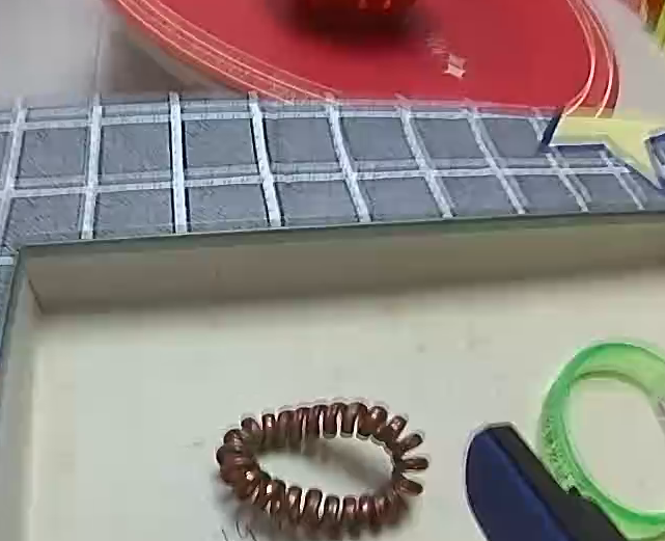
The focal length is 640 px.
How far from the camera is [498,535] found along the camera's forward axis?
0.102m

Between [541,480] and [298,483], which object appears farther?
[298,483]

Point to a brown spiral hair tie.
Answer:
(324, 474)

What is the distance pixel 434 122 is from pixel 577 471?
0.196 metres

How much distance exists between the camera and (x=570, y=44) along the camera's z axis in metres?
0.684

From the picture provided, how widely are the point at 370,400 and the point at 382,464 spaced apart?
0.076 ft

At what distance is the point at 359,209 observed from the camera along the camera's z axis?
0.278 m

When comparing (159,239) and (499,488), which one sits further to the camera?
(159,239)

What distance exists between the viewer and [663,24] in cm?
170.5

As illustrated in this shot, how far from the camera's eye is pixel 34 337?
0.661 feet

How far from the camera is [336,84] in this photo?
55.0cm

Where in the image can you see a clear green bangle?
[635, 441]

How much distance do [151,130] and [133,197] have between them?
0.147 feet

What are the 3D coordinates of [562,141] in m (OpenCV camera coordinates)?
(0.131, -0.069, 0.339)

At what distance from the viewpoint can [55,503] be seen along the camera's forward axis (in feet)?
0.561

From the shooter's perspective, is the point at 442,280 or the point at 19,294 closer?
the point at 19,294

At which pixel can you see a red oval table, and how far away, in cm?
(349,21), 60.1 cm

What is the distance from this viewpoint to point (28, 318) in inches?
7.63

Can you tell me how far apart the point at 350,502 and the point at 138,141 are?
0.633 feet

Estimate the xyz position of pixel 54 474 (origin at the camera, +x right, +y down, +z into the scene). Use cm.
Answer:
(-8.3, 6.4, 17.7)
